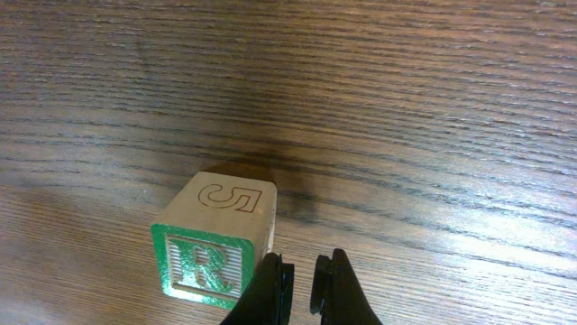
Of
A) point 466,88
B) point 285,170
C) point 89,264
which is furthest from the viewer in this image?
point 89,264

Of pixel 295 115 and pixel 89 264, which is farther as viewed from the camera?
pixel 89 264

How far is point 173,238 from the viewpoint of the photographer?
0.08 metres

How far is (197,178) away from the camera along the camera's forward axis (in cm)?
10.2

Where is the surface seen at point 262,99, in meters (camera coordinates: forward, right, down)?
(0.091, -0.007, -0.019)

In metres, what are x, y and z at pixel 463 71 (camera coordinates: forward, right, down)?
(0.078, 0.048, -0.024)

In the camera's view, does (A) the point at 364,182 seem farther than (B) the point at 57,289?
No

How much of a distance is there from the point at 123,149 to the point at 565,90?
139mm

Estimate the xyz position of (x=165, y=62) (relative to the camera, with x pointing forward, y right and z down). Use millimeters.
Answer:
(91, -38, -31)

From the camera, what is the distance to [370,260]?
112mm

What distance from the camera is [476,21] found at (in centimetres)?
7.3

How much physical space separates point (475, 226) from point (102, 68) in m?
0.14

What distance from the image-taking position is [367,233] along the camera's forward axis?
0.11m

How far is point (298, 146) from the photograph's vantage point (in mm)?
96

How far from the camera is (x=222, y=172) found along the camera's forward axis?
0.347 feet

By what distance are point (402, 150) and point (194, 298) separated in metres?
0.08

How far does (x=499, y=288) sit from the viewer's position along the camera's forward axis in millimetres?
108

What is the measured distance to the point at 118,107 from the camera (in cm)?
10.1

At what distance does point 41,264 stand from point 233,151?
0.428 ft

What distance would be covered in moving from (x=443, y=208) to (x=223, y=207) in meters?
0.07

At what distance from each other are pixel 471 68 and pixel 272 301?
78mm

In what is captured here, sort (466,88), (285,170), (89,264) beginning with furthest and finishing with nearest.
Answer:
(89,264)
(285,170)
(466,88)

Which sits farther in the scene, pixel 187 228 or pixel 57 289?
pixel 57 289
